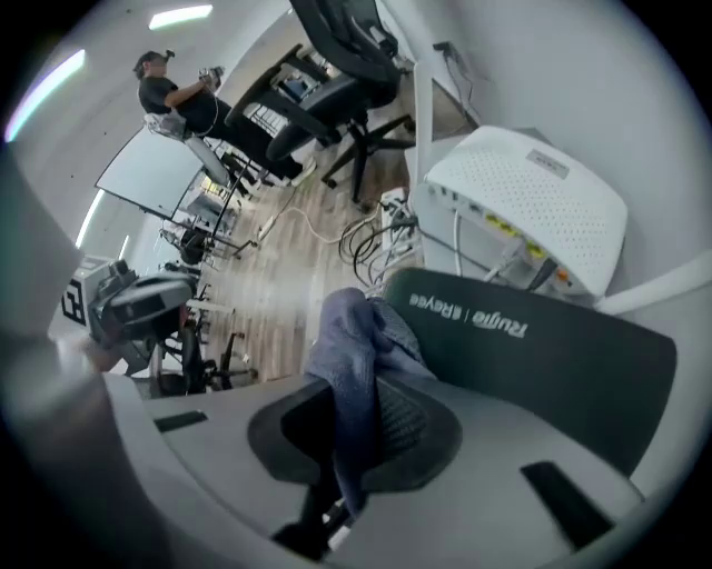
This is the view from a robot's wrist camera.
further back: the spot at pixel (280, 162) or the spot at pixel (439, 338): the spot at pixel (280, 162)
further back: the spot at pixel (300, 175) or the spot at pixel (506, 328): the spot at pixel (300, 175)
further back: the spot at pixel (394, 300) or the spot at pixel (490, 377): the spot at pixel (394, 300)
